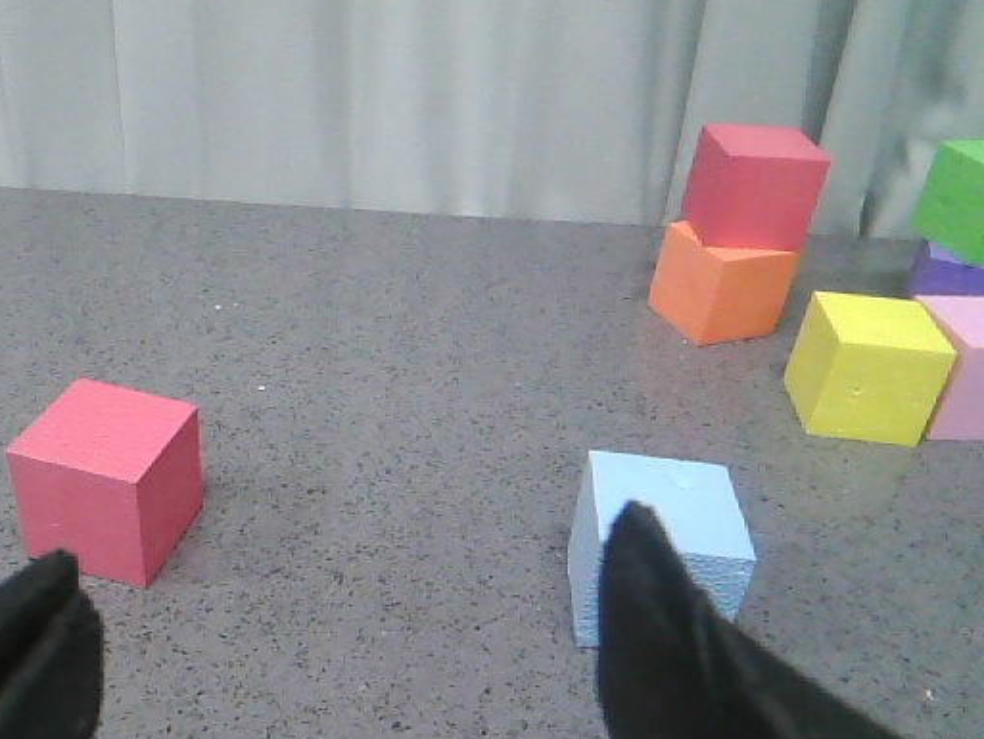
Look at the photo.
Q1. After turning this image 90 degrees to the right, is the pink cube at pixel (108, 476) in the bottom or top half?
A: top
B: bottom
A1. A

Q2. Put a dot at the midpoint of the purple cube at pixel (942, 275) and the pink cube at pixel (108, 476): is the purple cube at pixel (942, 275) to the dot's left or right?
A: right
B: left
A2. A

